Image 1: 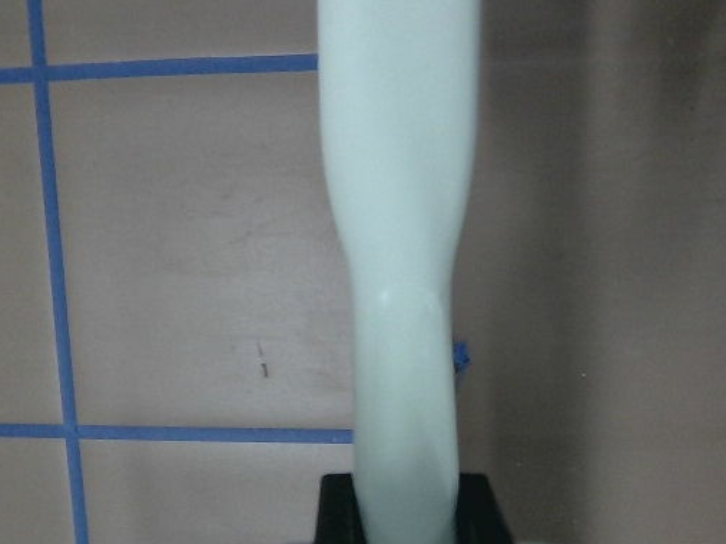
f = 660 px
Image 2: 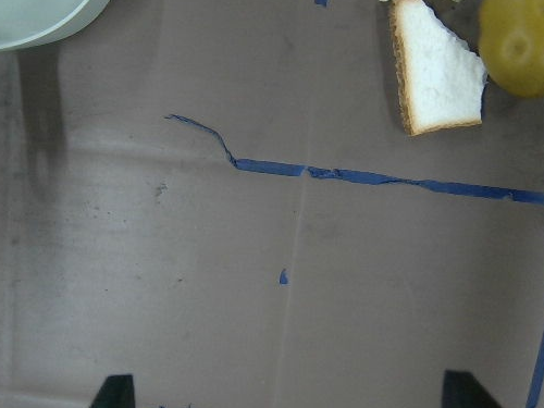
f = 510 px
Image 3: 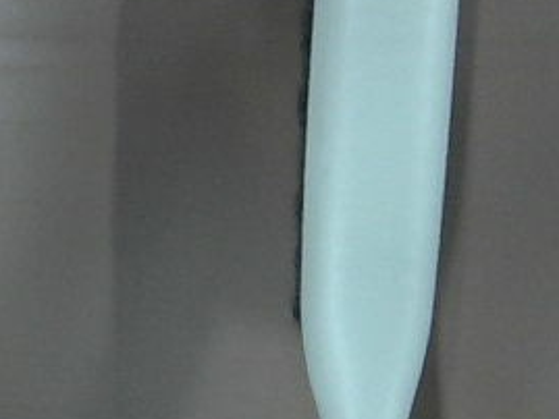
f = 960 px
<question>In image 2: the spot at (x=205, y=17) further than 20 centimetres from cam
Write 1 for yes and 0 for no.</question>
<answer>1</answer>
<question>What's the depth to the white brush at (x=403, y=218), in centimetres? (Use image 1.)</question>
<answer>I'd say 14.3 centimetres.</answer>
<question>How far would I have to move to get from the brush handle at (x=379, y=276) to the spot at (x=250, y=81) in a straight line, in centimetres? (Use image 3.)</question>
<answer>My estimate is 8.3 centimetres.</answer>
